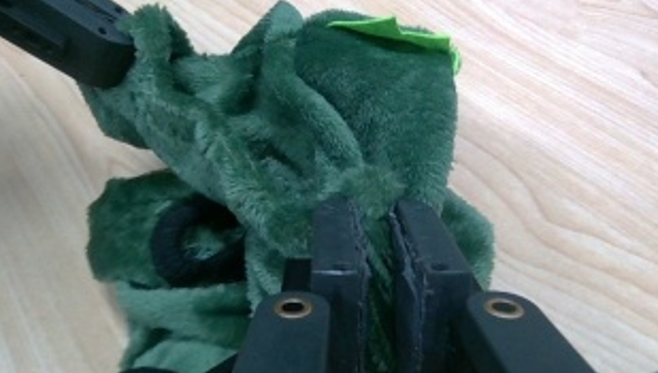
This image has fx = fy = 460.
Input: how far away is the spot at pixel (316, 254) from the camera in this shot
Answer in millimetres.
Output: Its depth is about 78 mm.
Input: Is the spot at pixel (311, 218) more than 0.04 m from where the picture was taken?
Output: yes
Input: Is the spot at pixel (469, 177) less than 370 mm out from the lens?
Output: yes
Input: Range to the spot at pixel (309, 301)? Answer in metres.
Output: 0.068 m.
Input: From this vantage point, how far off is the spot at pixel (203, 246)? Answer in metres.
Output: About 0.154 m from the camera.
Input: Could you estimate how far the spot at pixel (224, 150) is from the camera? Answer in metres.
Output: It's 0.117 m away.
